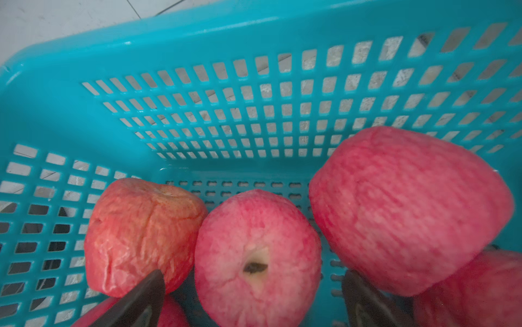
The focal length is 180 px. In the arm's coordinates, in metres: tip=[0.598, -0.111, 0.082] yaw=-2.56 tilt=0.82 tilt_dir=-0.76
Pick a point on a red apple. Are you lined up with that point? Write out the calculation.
Red apple: at (258, 263)
Where the gripper would land if it went straight down: (255, 275)
Error right in the image ≈ 0.003 m
Error up in the image ≈ 0.006 m
Image right, in the arm's axes = (cos(yaw), sin(yaw)) = (cos(-2.56), sin(-2.56)) = (-0.836, -0.549)
Image up, in the arm's axes = (-sin(yaw), cos(yaw)) = (0.549, -0.836)
Move = error right * image right + error up * image up = 0.003 * (-0.836, -0.549) + 0.006 * (0.549, -0.836) = (0.001, -0.007) m
Target = tip + move = (0.598, -0.111) + (0.001, -0.007) = (0.599, -0.118) m
Length of the move = sqrt(0.001^2 + (-0.007)^2) = 0.007 m
Lined up (within 0.02 m)? 0.007 < 0.02, so yes
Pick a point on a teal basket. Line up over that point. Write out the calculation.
Teal basket: at (267, 110)
Where the gripper would land if it went straight down: (255, 275)
Error right in the image ≈ 0.008 m
Error up in the image ≈ 0.088 m
Image right, in the arm's axes = (cos(yaw), sin(yaw)) = (cos(-2.56), sin(-2.56)) = (-0.836, -0.549)
Image up, in the arm's axes = (-sin(yaw), cos(yaw)) = (0.549, -0.836)
Move = error right * image right + error up * image up = 0.008 * (-0.836, -0.549) + 0.088 * (0.549, -0.836) = (0.042, -0.078) m
Target = tip + move = (0.598, -0.111) + (0.042, -0.078) = (0.640, -0.189) m
Length of the move = sqrt(0.042^2 + (-0.078)^2) = 0.089 m
Lined up before moving (within 0.02 m)? 0.089 >= 0.02, so no
